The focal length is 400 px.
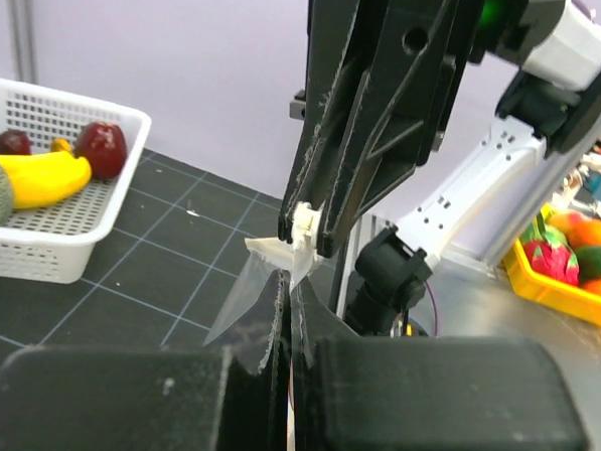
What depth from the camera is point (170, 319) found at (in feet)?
1.545

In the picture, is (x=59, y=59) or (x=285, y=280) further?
(x=59, y=59)

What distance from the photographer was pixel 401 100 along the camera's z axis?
0.549 feet

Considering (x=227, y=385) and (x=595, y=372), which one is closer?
(x=227, y=385)

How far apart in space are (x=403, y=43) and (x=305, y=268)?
85mm

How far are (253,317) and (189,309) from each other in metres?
0.421

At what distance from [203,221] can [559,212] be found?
756 millimetres

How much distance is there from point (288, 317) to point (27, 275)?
17.92 inches

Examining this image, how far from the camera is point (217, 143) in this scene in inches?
30.97

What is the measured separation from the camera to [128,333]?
437 millimetres

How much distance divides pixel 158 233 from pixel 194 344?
204 mm

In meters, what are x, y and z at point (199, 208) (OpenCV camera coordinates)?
(-0.170, -0.028, 0.666)

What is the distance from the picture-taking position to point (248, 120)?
750 millimetres

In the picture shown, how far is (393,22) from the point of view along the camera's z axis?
134 millimetres

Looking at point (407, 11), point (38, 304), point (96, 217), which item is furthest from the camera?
point (96, 217)

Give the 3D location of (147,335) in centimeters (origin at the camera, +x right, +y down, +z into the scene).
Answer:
(-17.4, 12.5, 44.4)

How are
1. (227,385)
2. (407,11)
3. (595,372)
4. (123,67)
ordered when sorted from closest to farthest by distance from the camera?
(227,385)
(407,11)
(595,372)
(123,67)

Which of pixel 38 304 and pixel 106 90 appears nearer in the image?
pixel 38 304

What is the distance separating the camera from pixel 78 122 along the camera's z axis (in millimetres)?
630

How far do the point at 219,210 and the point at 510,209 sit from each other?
0.541m

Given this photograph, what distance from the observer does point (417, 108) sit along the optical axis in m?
0.168

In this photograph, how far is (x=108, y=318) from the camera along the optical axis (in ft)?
1.458

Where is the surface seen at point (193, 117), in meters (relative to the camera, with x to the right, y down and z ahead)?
(-0.207, -0.210, 0.769)
